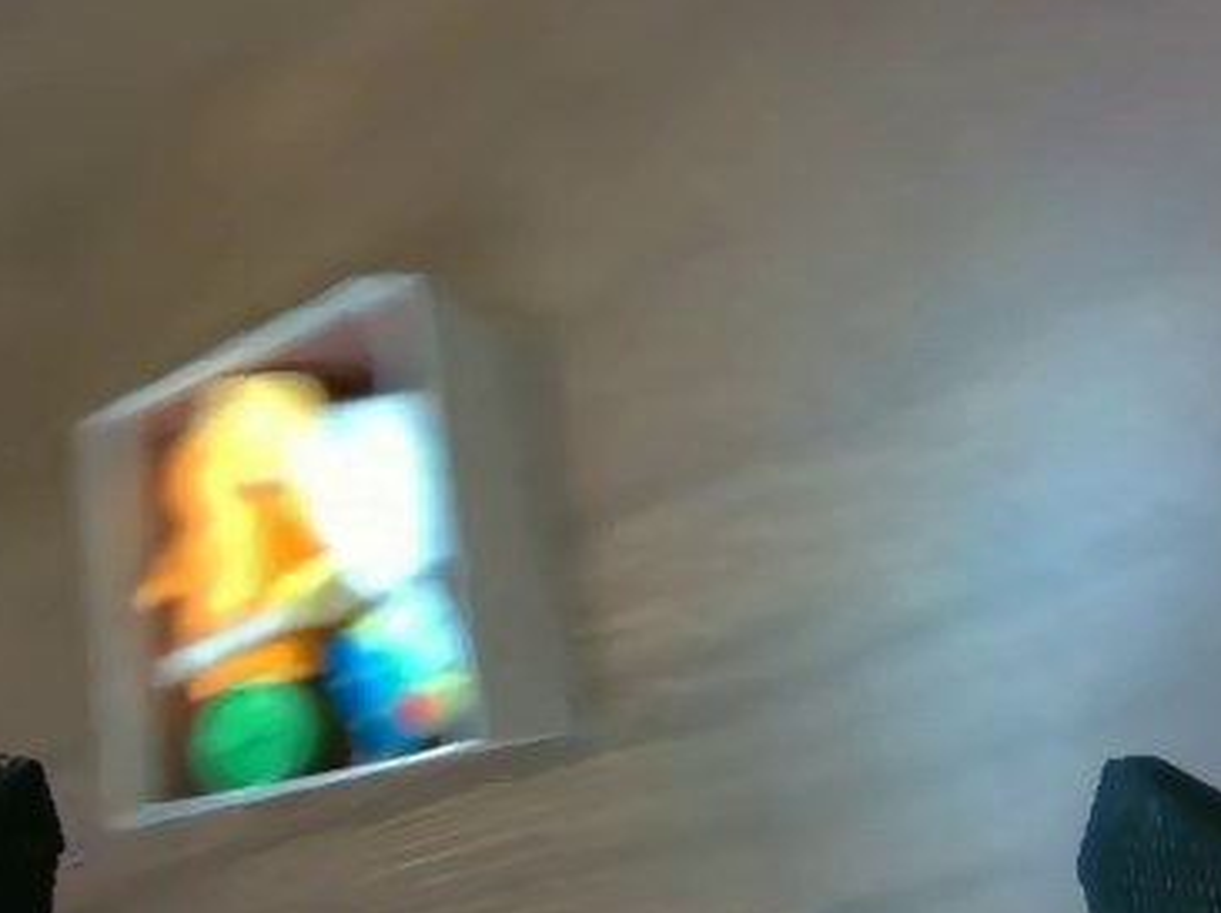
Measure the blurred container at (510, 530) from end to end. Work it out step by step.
Actual size ≈ 23.7 cm
Edges: (284, 314), (352, 804)
Apparent size = √((352 − 284)² + (804 − 314)²) = 495 px
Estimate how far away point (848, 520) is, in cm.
41.5
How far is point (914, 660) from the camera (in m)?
0.394
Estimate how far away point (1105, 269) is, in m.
0.381
